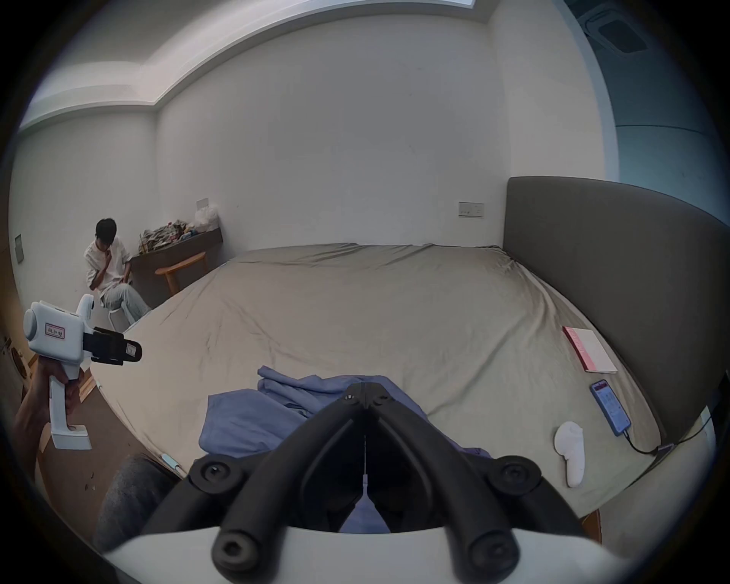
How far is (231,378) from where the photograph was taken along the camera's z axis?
0.445 meters

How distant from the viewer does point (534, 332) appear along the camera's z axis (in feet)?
1.711

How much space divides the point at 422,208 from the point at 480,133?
674 millimetres

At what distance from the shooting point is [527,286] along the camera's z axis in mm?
785

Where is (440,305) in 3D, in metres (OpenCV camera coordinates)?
(0.257, 0.042, 0.712)

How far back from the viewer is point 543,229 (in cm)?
78.5

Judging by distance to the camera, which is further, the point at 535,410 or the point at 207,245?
the point at 207,245

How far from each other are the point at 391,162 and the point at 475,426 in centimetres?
139.6

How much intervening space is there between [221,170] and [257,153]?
0.404 meters

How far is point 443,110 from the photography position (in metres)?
0.986

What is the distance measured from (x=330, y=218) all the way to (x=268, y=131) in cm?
83.3

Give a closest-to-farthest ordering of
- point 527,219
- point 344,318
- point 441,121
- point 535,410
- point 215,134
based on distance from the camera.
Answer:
point 535,410
point 344,318
point 527,219
point 441,121
point 215,134

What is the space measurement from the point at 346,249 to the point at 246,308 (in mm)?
779

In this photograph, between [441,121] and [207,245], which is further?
[207,245]

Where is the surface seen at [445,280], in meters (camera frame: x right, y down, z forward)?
(0.347, -0.055, 0.888)

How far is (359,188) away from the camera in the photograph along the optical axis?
1312mm

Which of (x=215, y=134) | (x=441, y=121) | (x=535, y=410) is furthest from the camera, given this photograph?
(x=215, y=134)

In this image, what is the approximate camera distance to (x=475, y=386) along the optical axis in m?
0.402

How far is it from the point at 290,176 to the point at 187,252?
96.7 centimetres

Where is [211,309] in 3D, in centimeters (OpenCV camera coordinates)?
(-65.1, 7.0, 76.5)

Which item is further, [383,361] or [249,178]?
[249,178]

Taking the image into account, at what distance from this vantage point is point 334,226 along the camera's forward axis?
1.453 meters

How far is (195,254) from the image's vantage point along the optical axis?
133.1 centimetres
